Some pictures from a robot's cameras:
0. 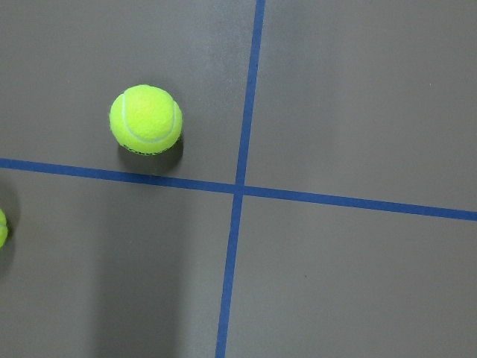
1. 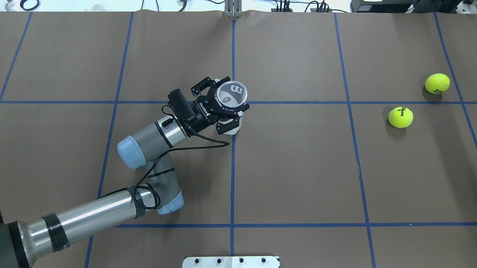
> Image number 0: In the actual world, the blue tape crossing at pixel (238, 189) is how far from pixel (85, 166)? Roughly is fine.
~0.17 m
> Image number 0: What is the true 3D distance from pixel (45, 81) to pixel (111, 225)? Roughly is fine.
~0.17 m
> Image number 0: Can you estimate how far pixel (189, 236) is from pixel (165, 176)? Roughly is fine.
~0.07 m
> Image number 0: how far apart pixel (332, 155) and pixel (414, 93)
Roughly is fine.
~0.12 m
